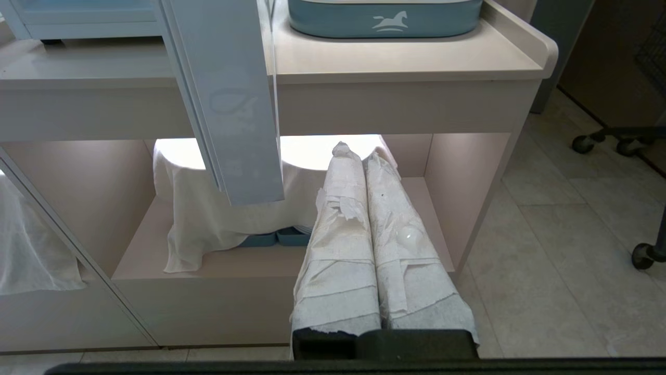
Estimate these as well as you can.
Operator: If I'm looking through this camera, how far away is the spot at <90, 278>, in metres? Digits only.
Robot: 0.80
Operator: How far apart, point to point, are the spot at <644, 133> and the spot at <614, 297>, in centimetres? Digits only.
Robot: 99
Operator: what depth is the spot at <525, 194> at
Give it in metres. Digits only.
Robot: 1.56
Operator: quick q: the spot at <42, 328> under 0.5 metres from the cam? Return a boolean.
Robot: False
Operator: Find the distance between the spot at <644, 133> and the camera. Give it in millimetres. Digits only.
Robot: 1699
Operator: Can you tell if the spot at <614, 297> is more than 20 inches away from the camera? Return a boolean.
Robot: True
